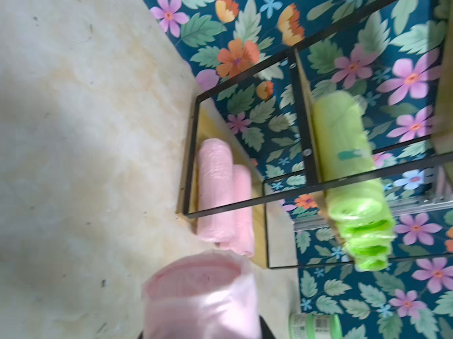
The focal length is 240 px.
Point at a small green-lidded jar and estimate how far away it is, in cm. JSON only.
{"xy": [314, 330], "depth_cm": 54.2}
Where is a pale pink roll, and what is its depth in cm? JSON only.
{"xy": [215, 227], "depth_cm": 30.7}
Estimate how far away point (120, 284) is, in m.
0.23
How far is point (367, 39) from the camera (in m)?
0.41
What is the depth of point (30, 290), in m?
0.17
